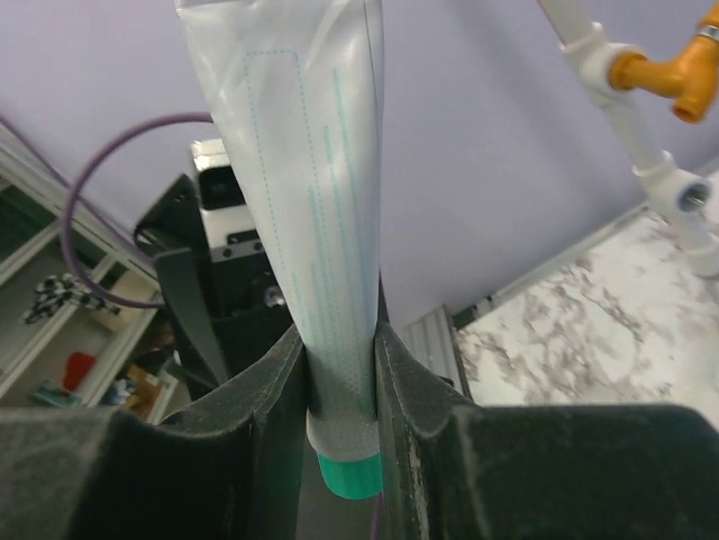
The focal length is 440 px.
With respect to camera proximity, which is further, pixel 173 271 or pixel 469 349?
pixel 469 349

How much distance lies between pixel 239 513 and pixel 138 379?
8.041 feet

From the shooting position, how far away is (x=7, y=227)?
7.254 ft

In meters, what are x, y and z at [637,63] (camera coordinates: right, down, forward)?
(0.205, -0.156, 0.324)

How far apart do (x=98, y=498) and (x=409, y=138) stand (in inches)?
25.13

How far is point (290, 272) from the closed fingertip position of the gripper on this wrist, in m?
0.039

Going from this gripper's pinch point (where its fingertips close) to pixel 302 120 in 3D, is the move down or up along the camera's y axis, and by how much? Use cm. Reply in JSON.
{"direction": "up", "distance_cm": 5.3}

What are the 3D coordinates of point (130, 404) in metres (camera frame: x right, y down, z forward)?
(-1.103, 0.623, 2.074)

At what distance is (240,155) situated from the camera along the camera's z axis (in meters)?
0.103

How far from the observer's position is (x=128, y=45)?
55.5 centimetres

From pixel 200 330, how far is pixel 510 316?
21.21 inches

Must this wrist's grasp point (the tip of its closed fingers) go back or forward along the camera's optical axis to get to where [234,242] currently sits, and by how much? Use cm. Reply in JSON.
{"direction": "forward", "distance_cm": 14.0}

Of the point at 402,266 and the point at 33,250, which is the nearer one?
the point at 402,266

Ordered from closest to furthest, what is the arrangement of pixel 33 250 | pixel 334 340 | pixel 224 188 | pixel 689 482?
pixel 689 482, pixel 334 340, pixel 224 188, pixel 33 250

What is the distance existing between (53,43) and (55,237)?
2.200 meters

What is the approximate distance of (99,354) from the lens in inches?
90.77

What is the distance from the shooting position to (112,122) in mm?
613

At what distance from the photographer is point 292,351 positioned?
4.48 inches

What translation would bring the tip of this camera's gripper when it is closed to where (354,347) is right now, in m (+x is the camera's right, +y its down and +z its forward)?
(0.003, 0.002, -0.019)

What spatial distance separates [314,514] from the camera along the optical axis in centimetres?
68.7

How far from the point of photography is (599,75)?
352mm

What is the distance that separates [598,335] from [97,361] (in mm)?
2433

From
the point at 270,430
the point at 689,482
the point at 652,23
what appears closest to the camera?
the point at 689,482

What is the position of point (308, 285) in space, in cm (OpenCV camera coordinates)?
(-1.5, 0.3, 12.0)

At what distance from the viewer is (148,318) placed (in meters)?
2.431

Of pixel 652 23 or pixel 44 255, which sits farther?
pixel 44 255

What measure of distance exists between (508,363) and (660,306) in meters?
0.202
